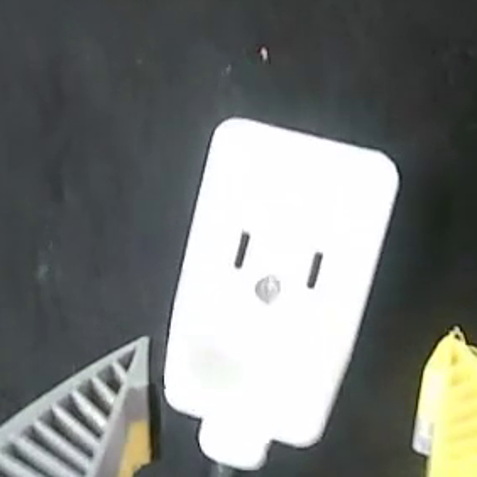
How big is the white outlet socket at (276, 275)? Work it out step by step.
Real size ≈ 5.9 cm
Edges: (230, 465), (310, 136)
Size in the image = √((310 − 230)² + (465 − 136)²) = 339 px
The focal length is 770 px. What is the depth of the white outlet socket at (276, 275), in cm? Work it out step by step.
Distance = focal length × real size ÷ size in the image = 770 × 5.9 ÷ 339 = 13.4 cm
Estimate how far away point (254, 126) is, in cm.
12.4
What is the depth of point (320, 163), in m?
0.121
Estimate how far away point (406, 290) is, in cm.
14.2
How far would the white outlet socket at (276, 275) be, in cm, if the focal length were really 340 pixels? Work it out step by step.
Distance = focal length × real size ÷ size in the image = 340 × 5.9 ÷ 339 = 5.9 cm
